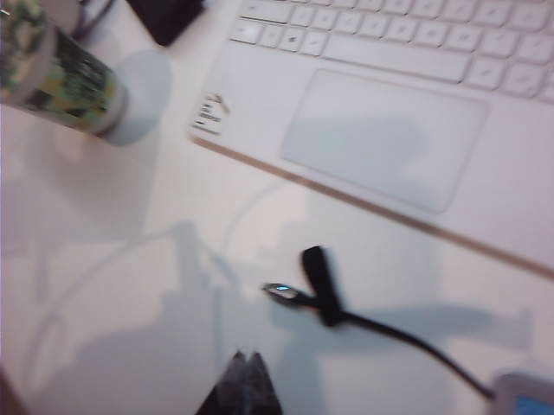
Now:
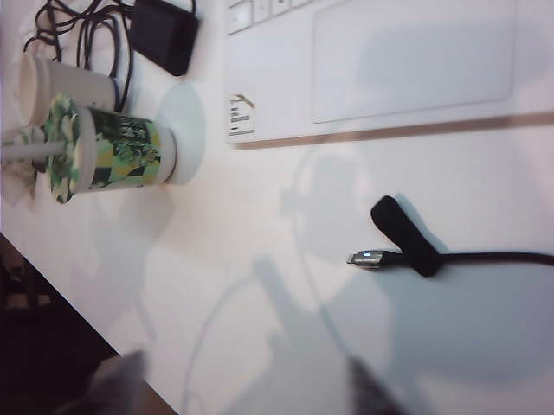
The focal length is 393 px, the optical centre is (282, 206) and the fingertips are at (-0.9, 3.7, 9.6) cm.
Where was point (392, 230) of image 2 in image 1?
[315, 276]
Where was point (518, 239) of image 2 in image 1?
[412, 324]
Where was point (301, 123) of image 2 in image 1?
[268, 151]
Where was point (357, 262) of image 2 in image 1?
[271, 292]
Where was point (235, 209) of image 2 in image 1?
[167, 195]
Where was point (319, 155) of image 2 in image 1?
[272, 184]
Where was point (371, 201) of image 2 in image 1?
[305, 244]
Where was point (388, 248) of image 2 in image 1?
[304, 289]
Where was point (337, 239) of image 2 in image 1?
[260, 264]
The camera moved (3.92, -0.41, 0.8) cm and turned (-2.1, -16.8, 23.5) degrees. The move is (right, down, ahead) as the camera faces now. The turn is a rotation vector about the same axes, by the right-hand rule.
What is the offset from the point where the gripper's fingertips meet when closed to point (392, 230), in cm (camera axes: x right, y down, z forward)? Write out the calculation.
In image 1: (315, 276)
Lens distortion: small
Without the rotation = (315, 276) rotated by (2.1, 16.8, -23.5) degrees = (459, 222)
Parallax in x = 459 − 392 = 67 px
Pixels from centre = 459 − 282 = 177 px
Depth = (focal length × move right − pixels from centre × move ahead) ÷ parallax = (393 × 3.92 − 177 × 0.8) ÷ 67 = (1540.56 − 141.6) ÷ 67 = 1398.96 ÷ 67 = 20.9 cm
Right of the camera = (x − centre x) × depth ÷ focal length = (392 − 282) × 20.9 ÷ 393 = 5.8 cm
Down from the camera = (y − centre y) × depth ÷ focal length = (230 − 206) × 20.9 ÷ 393 = 1.3 cm
From the fingertips = (right, down, depth) − fingertips = (5.8, 1.3, 20.9) − (-0.9, 3.7, 9.6) = (6.7, -2.4, 11.3) cm
If I closed now, would that point be between the fingertips? no
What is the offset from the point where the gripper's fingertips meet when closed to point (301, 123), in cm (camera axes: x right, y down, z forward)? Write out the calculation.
In image 1: (268, 151)
Lens distortion: small
Without the rotation = (268, 151) rotated by (2.1, 16.8, -23.5) degrees = (358, 122)
Parallax in x = 358 − 301 = 57 px
Pixels from centre = 358 − 282 = 76 px
Depth = (focal length × move right − pixels from centre × move ahead) ÷ parallax = (393 × 3.92 − 76 × 0.8) ÷ 57 = (1540.56 − 60.8) ÷ 57 = 1479.76 ÷ 57 = 26.0 cm
Right of the camera = (x − centre x) × depth ÷ focal length = (301 − 282) × 26.0 ÷ 393 = 1.3 cm
Down from the camera = (y − centre y) × depth ÷ focal length = (123 − 206) × 26.0 ÷ 393 = -5.5 cm
From the fingertips = (right, down, depth) − fingertips = (1.3, -5.5, 26.0) − (-0.9, 3.7, 9.6) = (2.2, -9.2, 16.4) cm
If I closed now, would that point be between the fingertips? no
